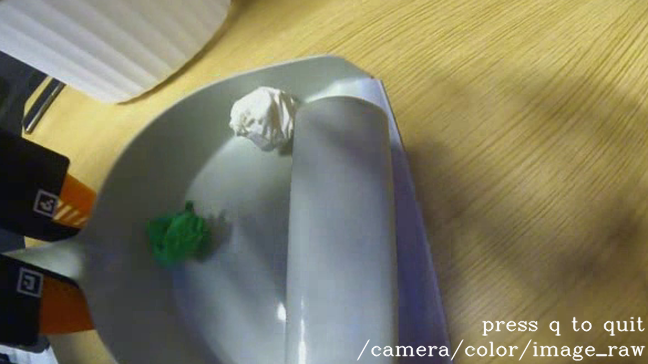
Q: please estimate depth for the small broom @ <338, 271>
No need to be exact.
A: approximately 99mm
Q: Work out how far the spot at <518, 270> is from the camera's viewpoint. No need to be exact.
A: approximately 145mm
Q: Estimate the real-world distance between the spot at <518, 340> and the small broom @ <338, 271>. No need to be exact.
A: approximately 109mm
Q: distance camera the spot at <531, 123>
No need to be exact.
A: approximately 167mm
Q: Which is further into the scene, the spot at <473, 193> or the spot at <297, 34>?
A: the spot at <297, 34>
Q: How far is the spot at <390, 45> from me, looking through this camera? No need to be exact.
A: approximately 216mm
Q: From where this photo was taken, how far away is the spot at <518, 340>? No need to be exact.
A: approximately 133mm
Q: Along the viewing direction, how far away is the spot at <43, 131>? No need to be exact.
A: approximately 396mm
